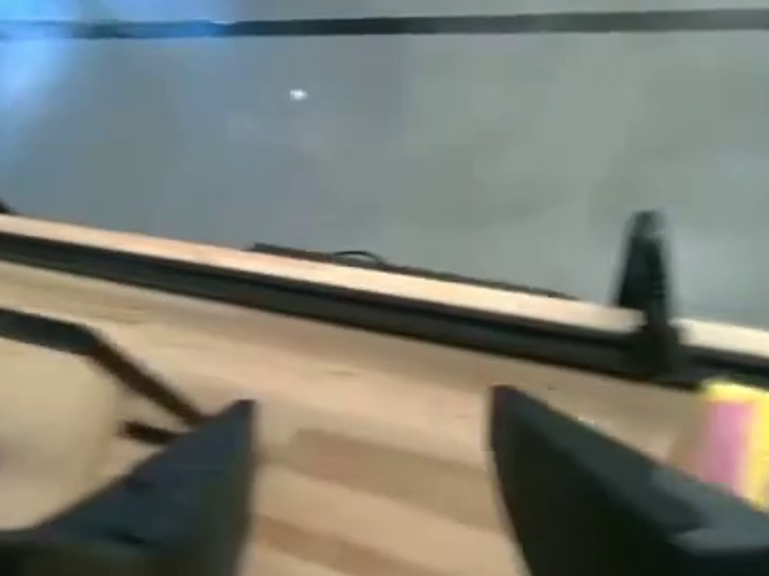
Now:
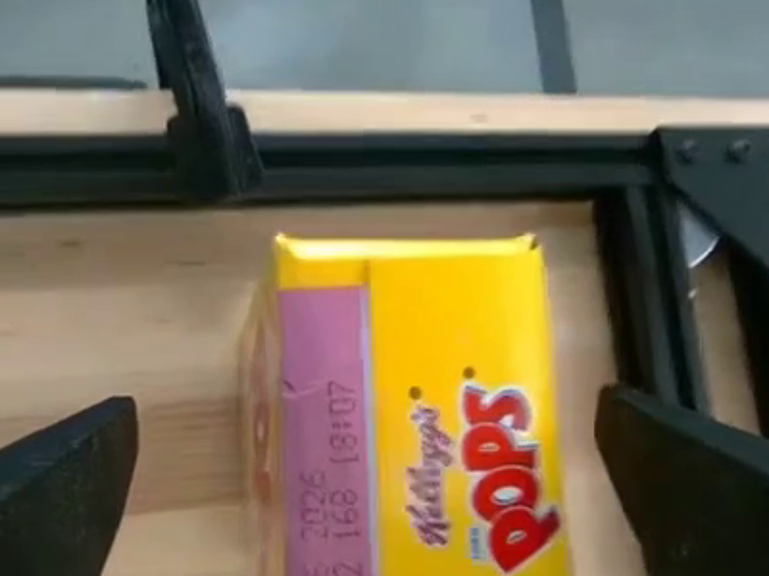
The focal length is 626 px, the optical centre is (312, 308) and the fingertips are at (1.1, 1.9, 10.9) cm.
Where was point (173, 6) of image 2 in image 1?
[655, 270]
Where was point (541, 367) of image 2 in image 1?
out of view
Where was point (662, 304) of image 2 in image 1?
out of view
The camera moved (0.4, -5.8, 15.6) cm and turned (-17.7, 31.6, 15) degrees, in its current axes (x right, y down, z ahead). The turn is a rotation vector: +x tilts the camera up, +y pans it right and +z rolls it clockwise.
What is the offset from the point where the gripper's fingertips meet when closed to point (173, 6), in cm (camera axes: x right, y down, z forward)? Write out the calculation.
In image 1: (655, 270)
Lens distortion: small
With the camera's turn undone = (655, 270) rotated by (17.7, -31.6, -15) degrees = (247, 39)
Shift in x = 247 - 173 = 74 px
Pixels from centre = 247 - 312 = -65 px
Depth = (focal length * move right - pixels from centre * move ahead) / shift = (626 * 0.4 - (-65) * 15.6) / 74 = (250.4 - (-1014)) / 74 = 1264.4 / 74 = 17.1 cm
Right of the camera = (x - centre x) * depth / focal length = (173 - 312) * 17.1 / 626 = -3.8 cm
Down from the camera = (y - centre y) * depth / focal length = (6 - 308) * 17.1 / 626 = -8.2 cm
From the fingertips = (right, down, depth) - fingertips = (-3.8, -8.2, 17.1) - (1.1, 1.9, 10.9) = (-4.9, -10.1, 6.2) cm
Between the fingers? no
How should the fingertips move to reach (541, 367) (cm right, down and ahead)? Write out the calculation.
In image 1: out of view, so can't triangulate
Depth ~ 9.1 cm
Right of the camera = (x - centre x) * depth / focal length = (541 - 312) * 9.1 / 626 = 3.3 cm
Down from the camera = (y - centre y) * depth / focal length = (367 - 308) * 9.1 / 626 = 0.9 cm
From the fingertips = (right, down, depth) - fingertips = (3.3, 0.9, 9.1) - (1.1, 1.9, 10.9) = (2.2, -1.0, -1.8) cm
Between the fingers? maybe
